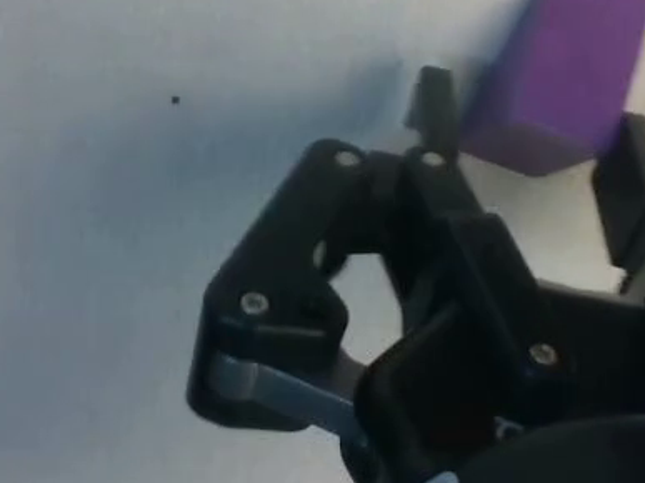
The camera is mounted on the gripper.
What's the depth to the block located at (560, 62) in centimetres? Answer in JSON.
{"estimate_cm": 23}
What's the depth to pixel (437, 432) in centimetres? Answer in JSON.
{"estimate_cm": 13}
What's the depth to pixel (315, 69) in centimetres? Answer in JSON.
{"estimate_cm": 25}
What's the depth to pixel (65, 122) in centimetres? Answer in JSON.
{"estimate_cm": 26}
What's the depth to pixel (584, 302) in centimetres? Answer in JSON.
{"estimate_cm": 16}
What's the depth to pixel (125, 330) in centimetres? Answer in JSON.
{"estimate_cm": 31}
